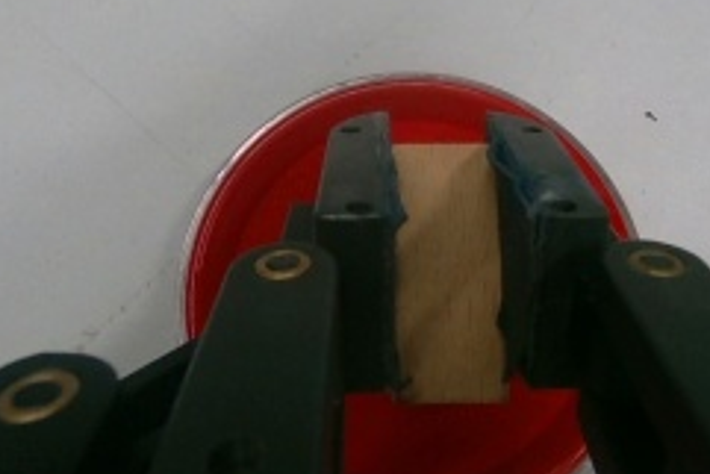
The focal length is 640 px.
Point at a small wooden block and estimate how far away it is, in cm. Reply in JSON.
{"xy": [449, 234], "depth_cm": 9.5}
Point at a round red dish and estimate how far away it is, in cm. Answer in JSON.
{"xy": [449, 466], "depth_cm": 10.2}
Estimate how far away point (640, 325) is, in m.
0.07
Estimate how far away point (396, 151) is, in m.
0.10
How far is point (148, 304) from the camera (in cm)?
11.9
